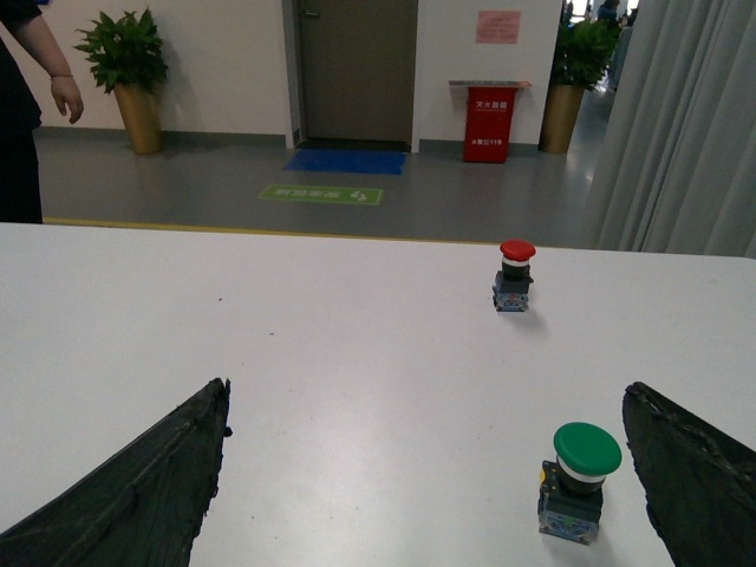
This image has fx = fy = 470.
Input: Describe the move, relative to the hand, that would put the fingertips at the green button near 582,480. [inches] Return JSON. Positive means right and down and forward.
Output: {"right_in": 3.9, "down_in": 5.6, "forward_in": 3.5}
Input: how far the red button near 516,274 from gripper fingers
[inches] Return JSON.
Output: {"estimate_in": 16.7}
